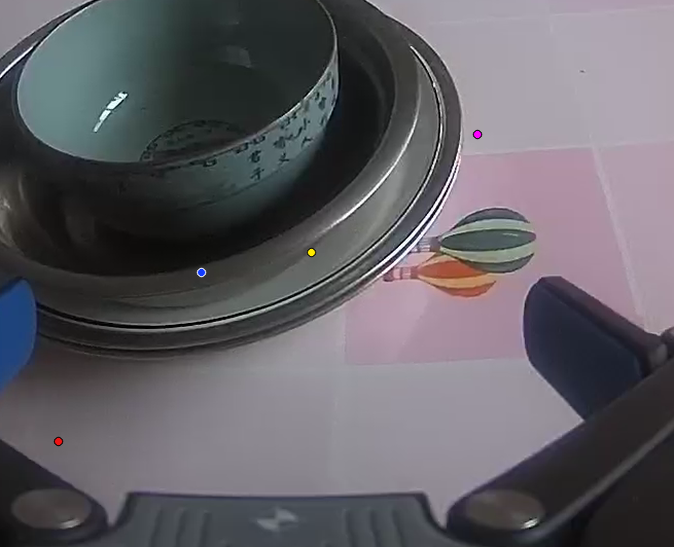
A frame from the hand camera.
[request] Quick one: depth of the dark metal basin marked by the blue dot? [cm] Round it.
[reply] 21
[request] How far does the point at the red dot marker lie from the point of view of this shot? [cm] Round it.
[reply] 24
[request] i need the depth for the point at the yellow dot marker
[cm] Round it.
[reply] 22
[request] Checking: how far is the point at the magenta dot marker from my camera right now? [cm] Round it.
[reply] 31
